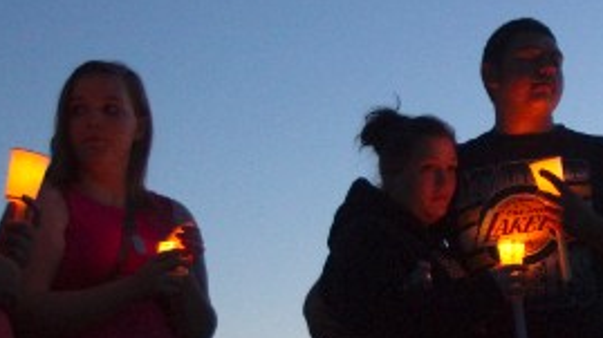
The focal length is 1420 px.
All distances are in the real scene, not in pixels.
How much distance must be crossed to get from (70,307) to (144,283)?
186 millimetres

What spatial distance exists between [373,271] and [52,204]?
2.75 ft

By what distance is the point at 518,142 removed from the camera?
156 inches

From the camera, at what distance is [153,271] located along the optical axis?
11.5ft

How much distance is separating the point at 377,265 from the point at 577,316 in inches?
21.0

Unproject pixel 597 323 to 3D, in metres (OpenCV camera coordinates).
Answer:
(0.75, 0.39, 3.55)

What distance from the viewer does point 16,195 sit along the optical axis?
3579 millimetres

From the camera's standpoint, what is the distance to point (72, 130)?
12.7ft

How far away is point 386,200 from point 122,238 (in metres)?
0.71

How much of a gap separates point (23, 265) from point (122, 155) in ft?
1.71

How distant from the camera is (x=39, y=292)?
3486mm

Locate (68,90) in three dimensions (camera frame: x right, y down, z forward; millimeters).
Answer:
(-630, -211, 3924)

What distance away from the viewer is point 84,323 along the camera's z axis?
11.4 feet

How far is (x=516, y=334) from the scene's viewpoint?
136 inches

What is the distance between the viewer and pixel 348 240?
3.81m

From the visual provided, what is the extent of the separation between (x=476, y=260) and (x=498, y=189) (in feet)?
0.68

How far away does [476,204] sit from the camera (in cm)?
385

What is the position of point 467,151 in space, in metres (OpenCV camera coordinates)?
(0.47, -0.05, 4.05)
